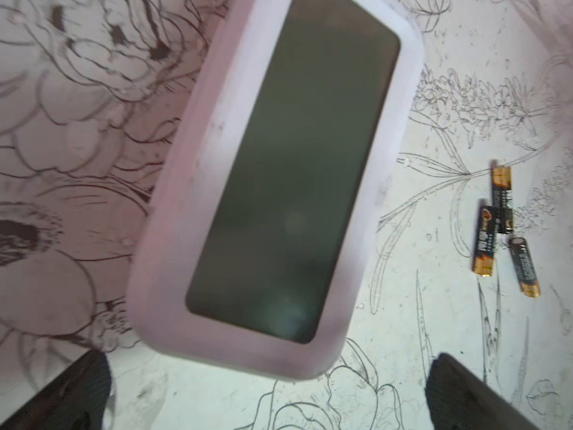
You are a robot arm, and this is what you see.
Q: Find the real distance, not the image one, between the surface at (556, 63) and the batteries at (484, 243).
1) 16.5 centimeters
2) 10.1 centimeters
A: 1) 16.5 centimeters
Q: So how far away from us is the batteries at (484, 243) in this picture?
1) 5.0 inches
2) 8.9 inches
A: 2) 8.9 inches
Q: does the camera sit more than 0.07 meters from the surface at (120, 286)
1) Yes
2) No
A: 1) Yes
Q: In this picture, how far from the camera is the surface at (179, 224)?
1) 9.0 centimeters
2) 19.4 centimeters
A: 1) 9.0 centimeters
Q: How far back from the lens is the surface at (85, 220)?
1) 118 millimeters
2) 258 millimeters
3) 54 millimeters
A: 1) 118 millimeters
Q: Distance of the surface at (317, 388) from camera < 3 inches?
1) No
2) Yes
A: 1) No
